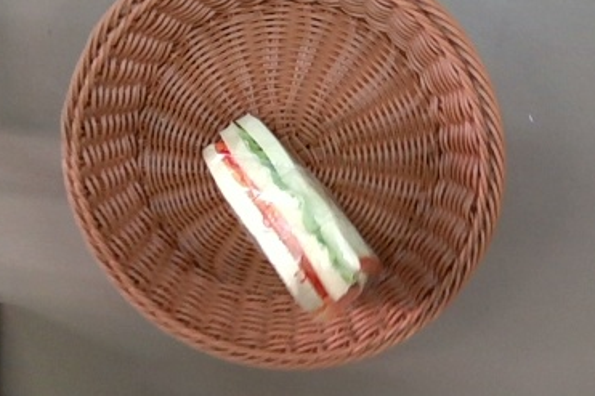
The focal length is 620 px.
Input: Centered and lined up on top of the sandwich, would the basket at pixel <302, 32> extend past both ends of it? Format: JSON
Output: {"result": "yes"}
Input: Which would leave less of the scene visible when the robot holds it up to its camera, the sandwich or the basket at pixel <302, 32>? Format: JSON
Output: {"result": "the basket"}
